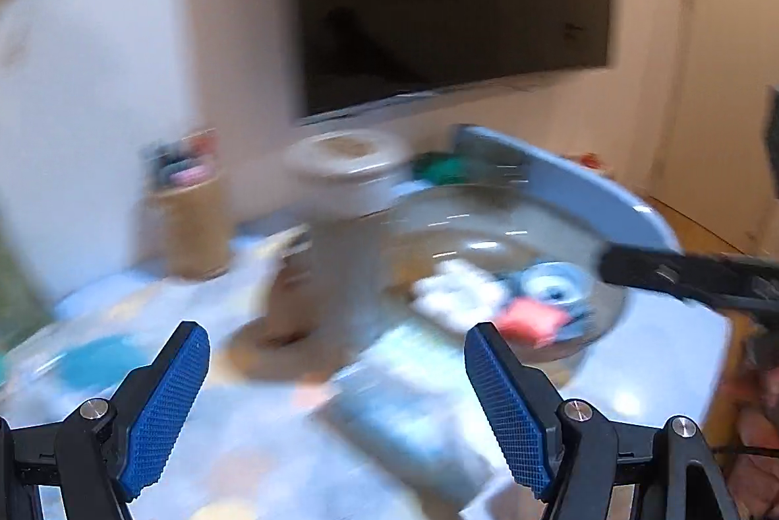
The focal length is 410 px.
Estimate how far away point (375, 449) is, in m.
0.27
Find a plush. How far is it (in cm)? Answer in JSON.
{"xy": [453, 290], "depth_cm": 37.0}
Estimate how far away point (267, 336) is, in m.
0.36
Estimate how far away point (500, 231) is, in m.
0.50
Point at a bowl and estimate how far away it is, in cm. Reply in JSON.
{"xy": [443, 208], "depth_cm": 49.4}
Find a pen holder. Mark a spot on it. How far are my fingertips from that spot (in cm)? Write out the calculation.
Where the fingertips would meet: pixel (332, 324), depth ≈ 13.1 cm
Pen holder: pixel (190, 214), depth ≈ 40.7 cm
Ahead = object depth − fingertip depth = 40.7 − 13.1 = 27.6 cm
Right of the fingertips ≈ -15.0 cm
Down from the fingertips ≈ -3.9 cm
Straight-line distance = √(ahead² + right² + down²) = √(27.6² + (-15.0)² + (-3.9)²) = 31.7 cm
